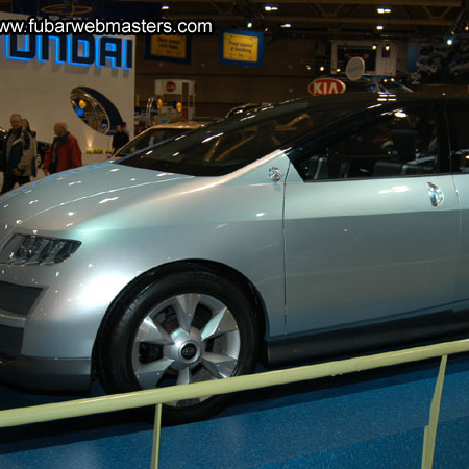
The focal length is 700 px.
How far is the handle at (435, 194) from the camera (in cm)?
370.4
